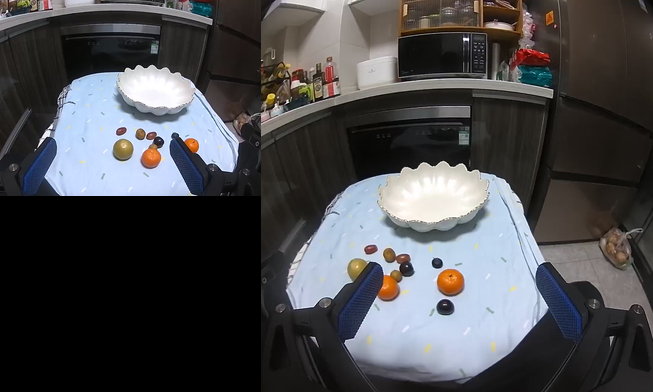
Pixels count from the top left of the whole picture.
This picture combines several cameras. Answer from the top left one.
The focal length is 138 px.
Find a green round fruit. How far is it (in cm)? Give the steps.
Pixel: (123, 149)
Endpoints: (112, 149), (133, 149)
Size in the image = 133 - 112 = 21 px
Real size ~ 4.7 cm
Depth = focal length * real size / size in the image = 138 * 4.7 / 21 = 30.9 cm
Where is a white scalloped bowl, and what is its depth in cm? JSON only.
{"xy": [154, 93], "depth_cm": 51.8}
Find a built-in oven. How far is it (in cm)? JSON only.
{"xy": [110, 52], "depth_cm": 78.6}
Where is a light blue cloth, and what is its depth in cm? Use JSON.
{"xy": [92, 171], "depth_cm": 28.0}
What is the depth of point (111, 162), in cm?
29.9
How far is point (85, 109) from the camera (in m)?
0.452
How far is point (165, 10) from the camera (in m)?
0.585
